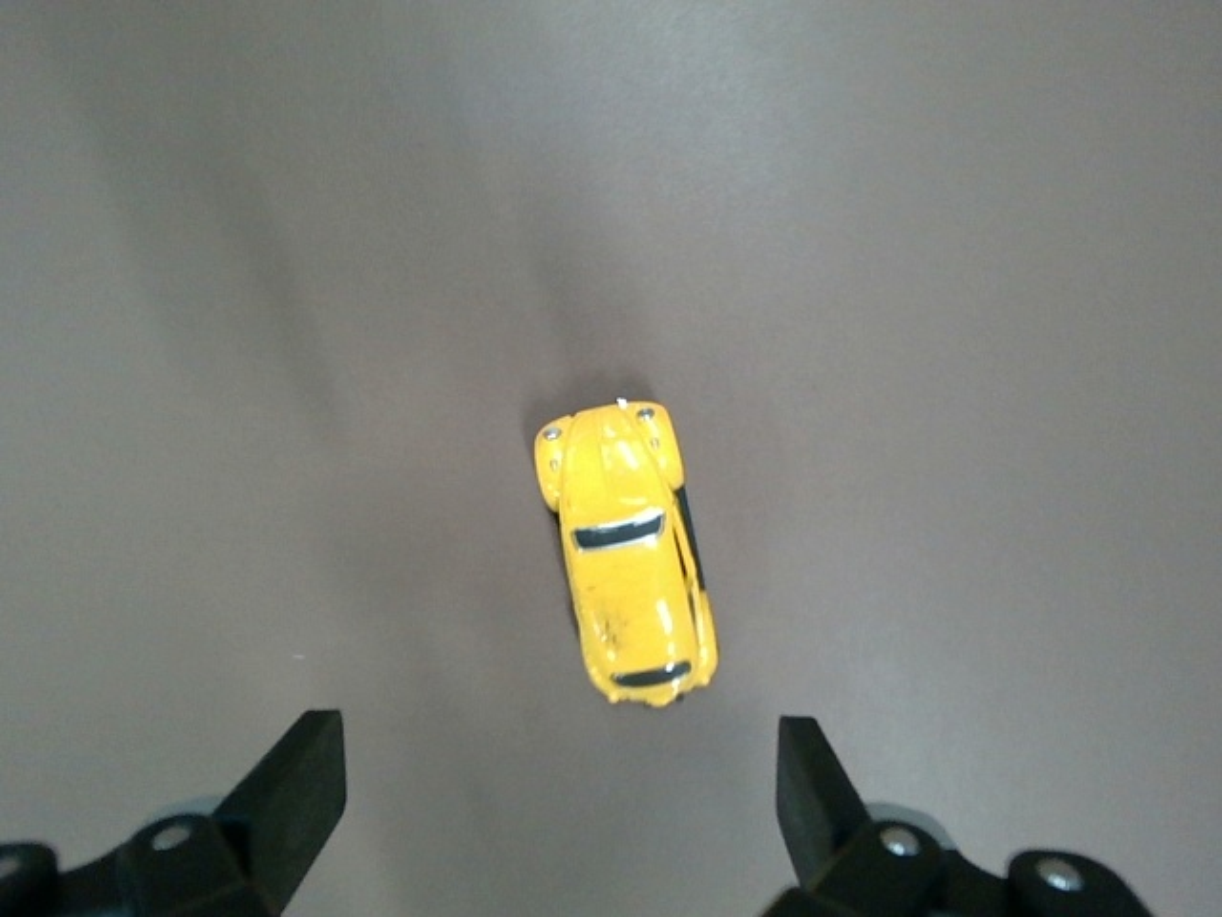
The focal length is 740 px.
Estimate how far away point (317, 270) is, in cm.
25.2
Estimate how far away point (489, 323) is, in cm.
25.3
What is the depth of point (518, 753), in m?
0.277
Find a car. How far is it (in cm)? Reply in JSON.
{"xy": [623, 558], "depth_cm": 22.9}
